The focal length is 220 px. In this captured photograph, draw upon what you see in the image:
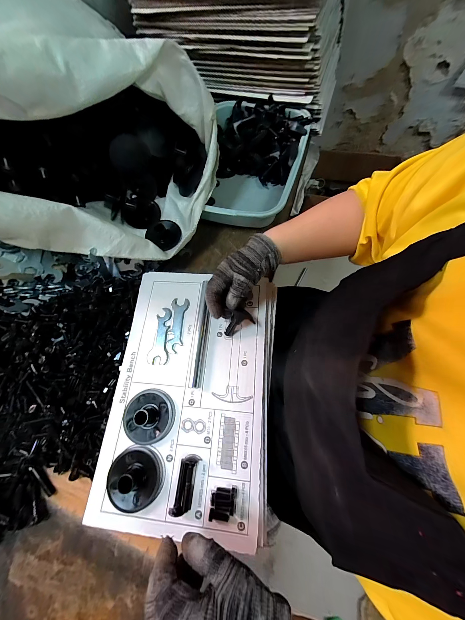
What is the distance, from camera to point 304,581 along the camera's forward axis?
0.832 meters

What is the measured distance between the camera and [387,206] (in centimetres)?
25.2

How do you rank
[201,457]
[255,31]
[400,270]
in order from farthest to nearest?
[255,31], [201,457], [400,270]

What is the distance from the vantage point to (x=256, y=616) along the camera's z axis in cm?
18.0

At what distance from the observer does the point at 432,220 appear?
7.00 inches

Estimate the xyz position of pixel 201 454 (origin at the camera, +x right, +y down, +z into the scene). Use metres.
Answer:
(-0.043, 0.199, 0.305)

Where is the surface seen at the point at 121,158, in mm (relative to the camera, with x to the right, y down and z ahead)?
(-210, -286, 418)

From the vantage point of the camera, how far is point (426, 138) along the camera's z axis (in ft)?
3.379

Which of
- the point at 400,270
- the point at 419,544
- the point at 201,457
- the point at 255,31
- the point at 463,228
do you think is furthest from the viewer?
the point at 255,31

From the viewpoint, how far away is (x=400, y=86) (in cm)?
89.7

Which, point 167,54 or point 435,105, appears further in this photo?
point 435,105

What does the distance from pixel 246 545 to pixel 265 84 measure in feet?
2.652

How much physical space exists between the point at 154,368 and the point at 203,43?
65.3 centimetres

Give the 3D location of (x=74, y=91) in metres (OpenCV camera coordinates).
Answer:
(-0.203, -0.280, 0.284)

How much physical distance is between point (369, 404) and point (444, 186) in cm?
18.0

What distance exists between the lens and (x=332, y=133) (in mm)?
1093

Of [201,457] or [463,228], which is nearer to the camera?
[463,228]

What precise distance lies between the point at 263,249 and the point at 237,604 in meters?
0.351

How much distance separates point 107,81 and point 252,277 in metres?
0.322

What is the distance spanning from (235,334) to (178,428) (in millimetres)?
159

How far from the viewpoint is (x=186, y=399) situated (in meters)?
0.330

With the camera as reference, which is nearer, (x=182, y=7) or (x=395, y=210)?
(x=395, y=210)

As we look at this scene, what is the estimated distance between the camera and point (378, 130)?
1.043 meters
